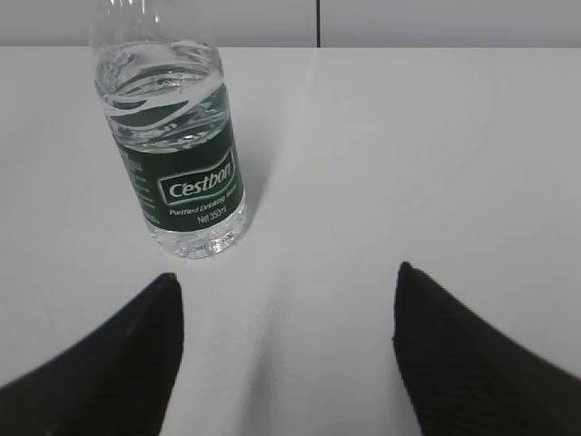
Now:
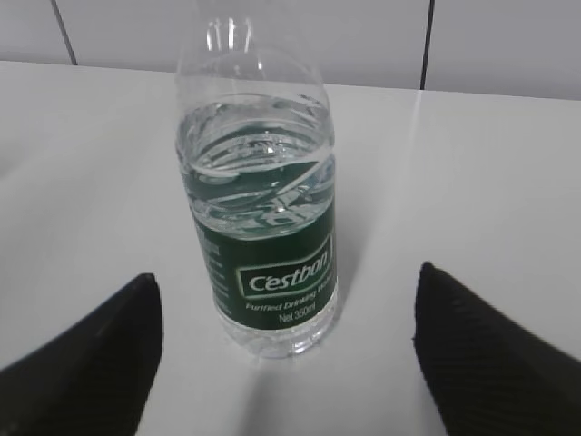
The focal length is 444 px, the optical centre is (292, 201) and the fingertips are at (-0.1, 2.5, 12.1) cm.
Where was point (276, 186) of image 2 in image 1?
[180, 109]
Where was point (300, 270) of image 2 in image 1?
[208, 177]
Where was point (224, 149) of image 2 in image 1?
[137, 86]
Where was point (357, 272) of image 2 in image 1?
[264, 190]
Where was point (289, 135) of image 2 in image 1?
[189, 72]
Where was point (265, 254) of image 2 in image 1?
[178, 165]
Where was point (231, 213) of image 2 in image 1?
[147, 133]
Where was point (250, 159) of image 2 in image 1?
[158, 91]
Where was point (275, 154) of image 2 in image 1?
[178, 86]
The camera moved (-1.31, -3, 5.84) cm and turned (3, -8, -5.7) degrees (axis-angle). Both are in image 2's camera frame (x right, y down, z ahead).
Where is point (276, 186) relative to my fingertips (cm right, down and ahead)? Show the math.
Same point in image 1: (180, 109)
Lens distortion: small
With the camera's turn undone = (180, 109) rotated by (-3, 8, 5.7) degrees = (253, 128)
Parallax in y = 128 − 186 = -58 px
Pixels from centre = 128 − 201 = -73 px
Depth = (focal length × move down − pixels from centre × move ahead) ÷ parallax = (444 × (-3) − (-73) × 5.84) ÷ (-58) = (-1332 − (-426.32)) ÷ (-58) = -905.68 ÷ (-58) = 15.6 cm
Right of the camera = (x − centre x) × depth ÷ focal length = (276 − 292) × 15.6 ÷ 444 = -0.6 cm
Down from the camera = (y − centre y) × depth ÷ focal length = (186 − 201) × 15.6 ÷ 444 = -0.5 cm
From the fingertips = (right, down, depth) − fingertips = (-0.6, -0.5, 15.6) − (-0.1, 2.5, 12.1) = (-0.5, -3.0, 3.5) cm
Would closing now pinch that exact spot? no
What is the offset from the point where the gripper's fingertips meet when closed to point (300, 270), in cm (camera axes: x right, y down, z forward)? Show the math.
Same point in image 1: (208, 177)
Lens distortion: small
With the camera's turn undone = (208, 177) rotated by (-3, 8, 5.7) degrees = (273, 195)
Parallax in y = 195 − 270 = -75 px
Pixels from centre = 195 − 201 = -6 px
Depth = (focal length × move down − pixels from centre × move ahead) ÷ parallax = (444 × (-3) − (-6) × 5.84) ÷ (-75) = (-1332 − (-35.04)) ÷ (-75) = -1296.96 ÷ (-75) = 17.3 cm
Right of the camera = (x − centre x) × depth ÷ focal length = (300 − 292) × 17.3 ÷ 444 = 0.3 cm
Down from the camera = (y − centre y) × depth ÷ focal length = (270 − 201) × 17.3 ÷ 444 = 2.7 cm
From the fingertips = (right, down, depth) − fingertips = (0.3, 2.7, 17.3) − (-0.1, 2.5, 12.1) = (0.4, 0.2, 5.2) cm
Would closing now pinch that exact spot? no
